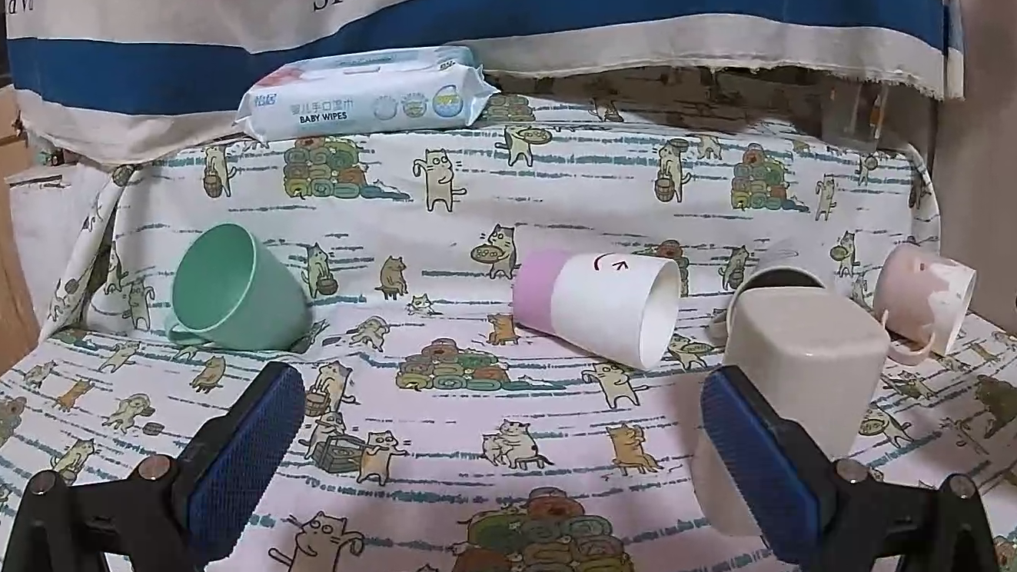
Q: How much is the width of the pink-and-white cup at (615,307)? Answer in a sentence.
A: I'd say 0.065 meters.
